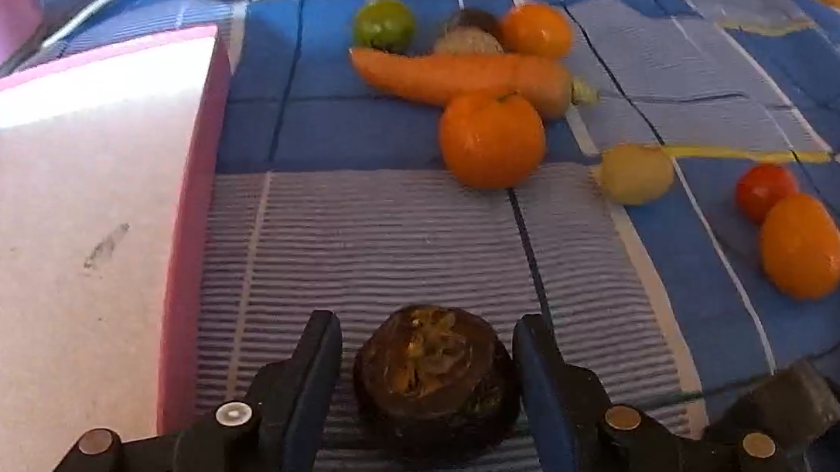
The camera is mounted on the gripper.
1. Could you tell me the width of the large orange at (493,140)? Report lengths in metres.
around 0.039 metres
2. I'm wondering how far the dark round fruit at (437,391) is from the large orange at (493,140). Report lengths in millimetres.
around 92 millimetres
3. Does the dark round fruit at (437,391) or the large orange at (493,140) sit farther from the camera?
the large orange
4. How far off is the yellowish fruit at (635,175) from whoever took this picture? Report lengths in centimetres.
around 16.6 centimetres
